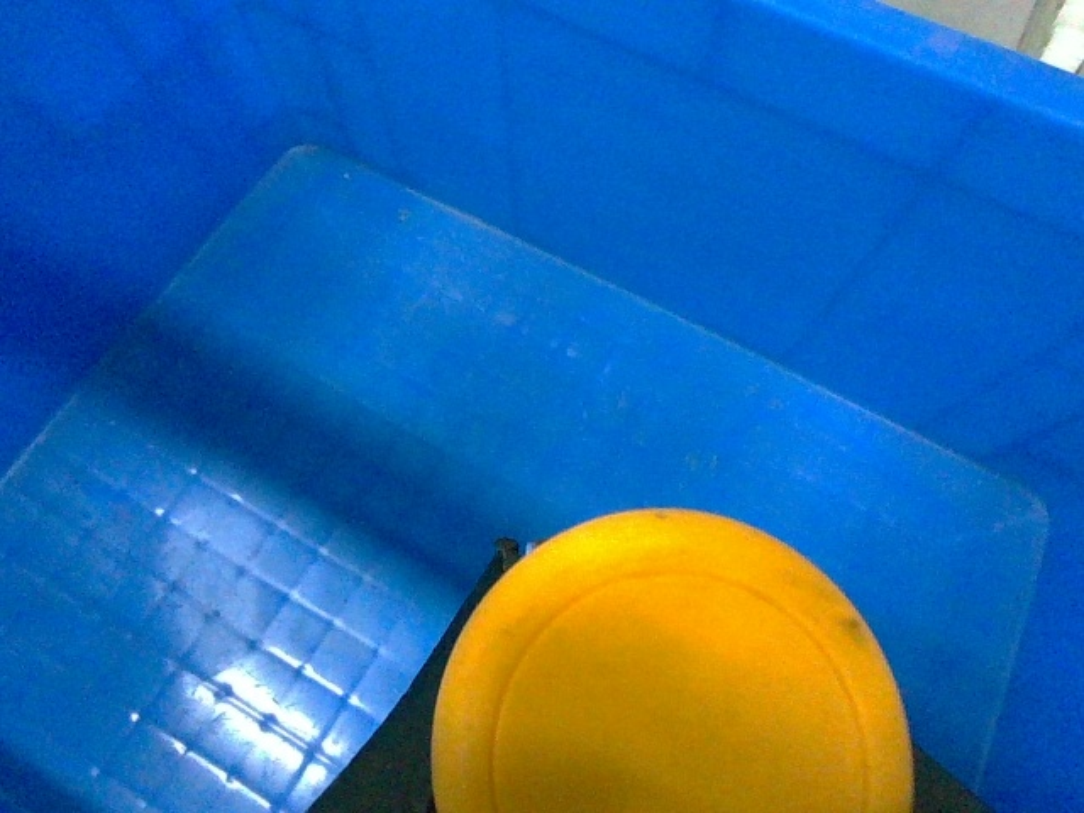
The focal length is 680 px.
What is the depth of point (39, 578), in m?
0.272
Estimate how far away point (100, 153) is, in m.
0.260
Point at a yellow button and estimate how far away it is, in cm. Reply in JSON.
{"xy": [664, 661], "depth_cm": 6.2}
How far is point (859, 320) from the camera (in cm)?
25.0
